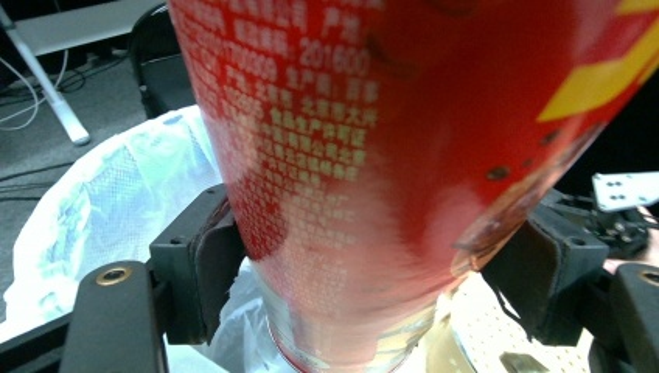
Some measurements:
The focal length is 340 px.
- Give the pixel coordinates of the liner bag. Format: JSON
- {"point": [109, 218]}
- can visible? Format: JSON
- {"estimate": true}
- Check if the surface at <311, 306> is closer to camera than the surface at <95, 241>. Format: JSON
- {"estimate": true}
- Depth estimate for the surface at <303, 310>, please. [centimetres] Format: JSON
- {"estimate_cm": 7.7}
